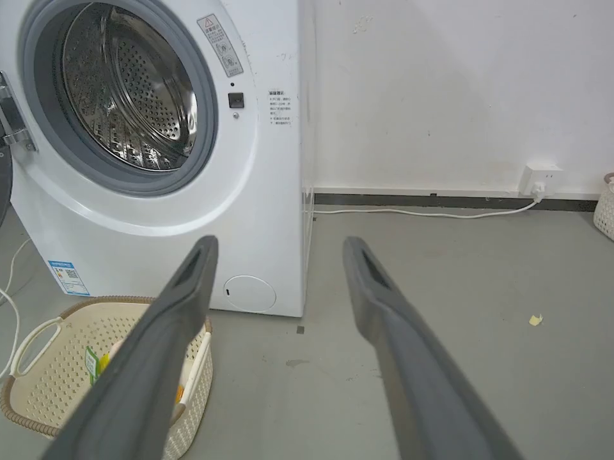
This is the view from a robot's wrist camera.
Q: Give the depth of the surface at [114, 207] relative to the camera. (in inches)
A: 22.6 in.
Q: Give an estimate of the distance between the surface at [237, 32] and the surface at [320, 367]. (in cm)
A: 58.6 cm.
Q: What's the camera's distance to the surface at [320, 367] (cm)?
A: 62.3 cm.
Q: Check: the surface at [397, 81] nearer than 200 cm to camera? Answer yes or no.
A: Yes.
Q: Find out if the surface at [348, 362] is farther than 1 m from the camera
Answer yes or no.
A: No.
